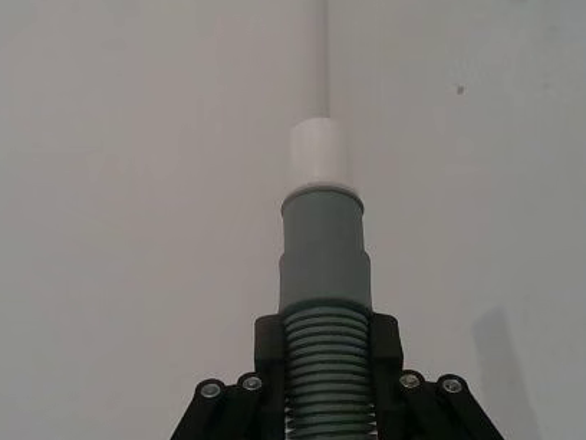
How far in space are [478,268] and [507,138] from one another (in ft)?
0.196

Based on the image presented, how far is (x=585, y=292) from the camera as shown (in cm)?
20.8

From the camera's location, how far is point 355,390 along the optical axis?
0.148 m

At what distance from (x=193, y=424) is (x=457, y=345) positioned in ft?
0.522

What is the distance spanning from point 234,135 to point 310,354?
0.341m

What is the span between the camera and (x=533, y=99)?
248 millimetres

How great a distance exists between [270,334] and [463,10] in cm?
22.2

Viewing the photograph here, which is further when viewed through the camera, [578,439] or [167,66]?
[167,66]

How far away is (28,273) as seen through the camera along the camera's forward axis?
394 mm

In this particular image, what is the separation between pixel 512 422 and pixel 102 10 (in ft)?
1.404

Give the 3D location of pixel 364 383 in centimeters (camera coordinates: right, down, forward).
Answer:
(1.9, 4.4, 15.0)

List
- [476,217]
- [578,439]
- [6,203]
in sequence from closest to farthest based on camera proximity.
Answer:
[578,439] → [476,217] → [6,203]

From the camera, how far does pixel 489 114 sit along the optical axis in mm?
270

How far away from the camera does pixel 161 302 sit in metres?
0.419

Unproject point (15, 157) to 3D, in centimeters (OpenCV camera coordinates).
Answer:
(-20.1, -4.5, 41.6)

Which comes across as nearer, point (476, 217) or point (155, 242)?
point (476, 217)

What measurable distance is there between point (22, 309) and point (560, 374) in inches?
13.29

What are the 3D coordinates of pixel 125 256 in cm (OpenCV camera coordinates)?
(-12.4, 2.7, 42.0)

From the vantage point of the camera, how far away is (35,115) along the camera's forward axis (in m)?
0.430

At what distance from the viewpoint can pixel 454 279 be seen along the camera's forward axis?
0.268 m

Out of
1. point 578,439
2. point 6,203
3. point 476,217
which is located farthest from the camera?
point 6,203

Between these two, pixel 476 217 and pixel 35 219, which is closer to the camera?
pixel 476 217

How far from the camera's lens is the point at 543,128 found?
241 millimetres
